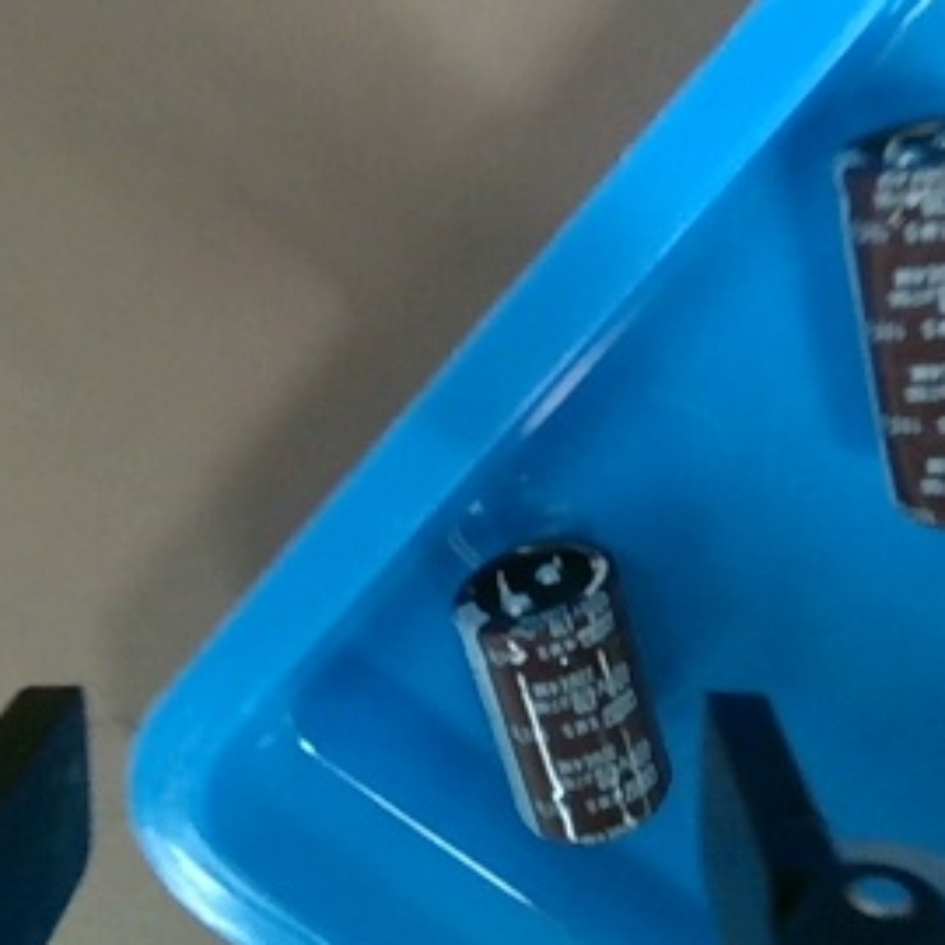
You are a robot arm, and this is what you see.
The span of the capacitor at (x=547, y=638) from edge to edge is 2.7 cm.
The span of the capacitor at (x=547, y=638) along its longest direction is 5.2 cm.
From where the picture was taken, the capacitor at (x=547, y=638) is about 22.8 cm away.
